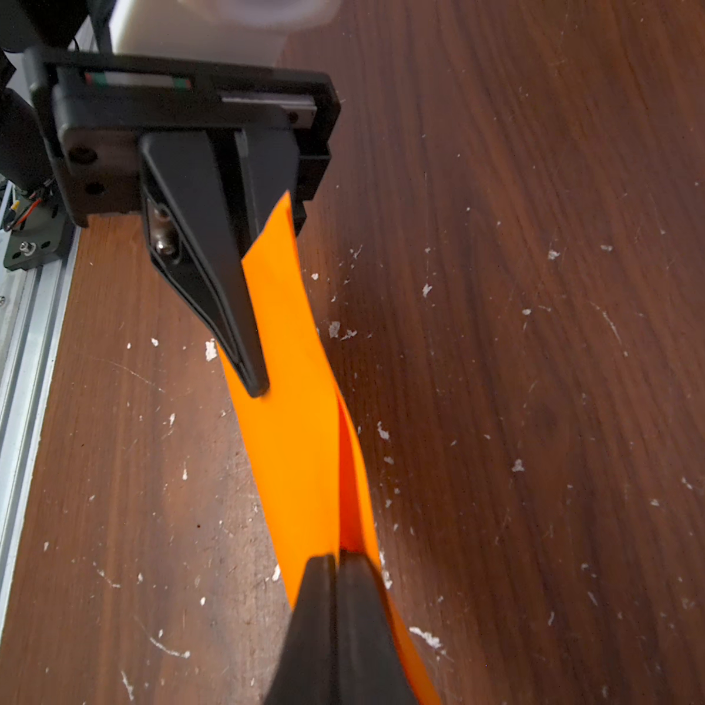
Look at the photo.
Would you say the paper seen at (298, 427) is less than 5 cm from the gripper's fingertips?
yep
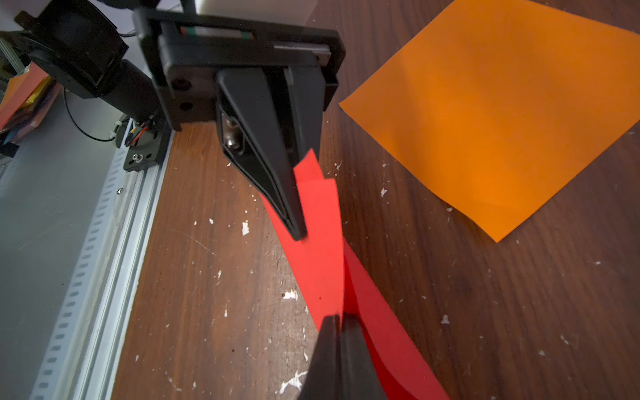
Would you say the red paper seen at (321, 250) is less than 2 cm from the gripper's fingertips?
nope
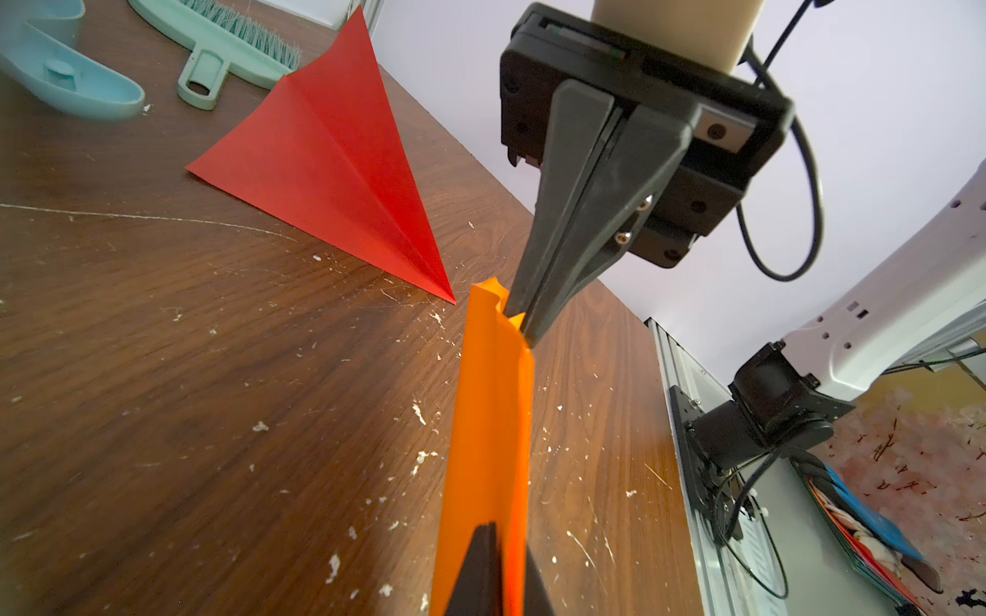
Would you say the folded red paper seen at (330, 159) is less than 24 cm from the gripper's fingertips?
nope
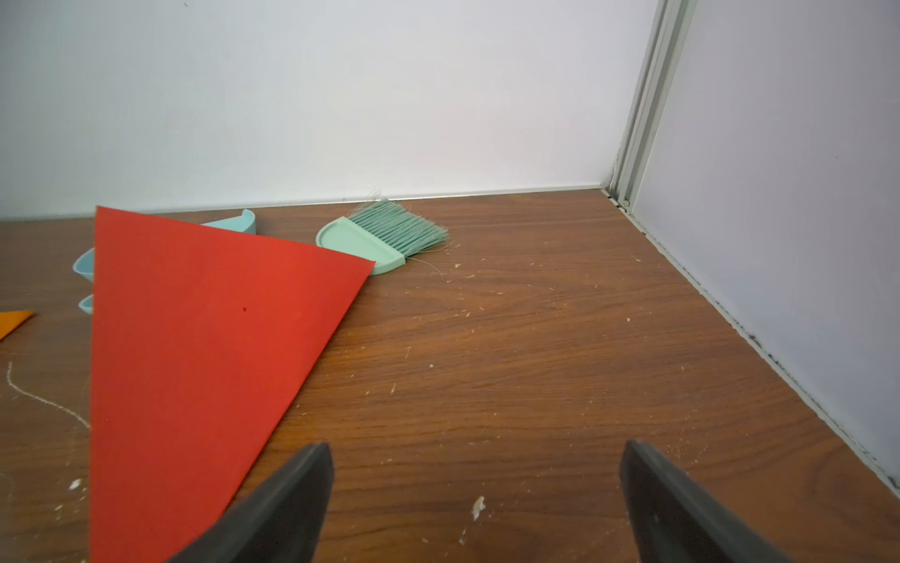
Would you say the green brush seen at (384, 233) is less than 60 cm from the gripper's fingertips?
yep
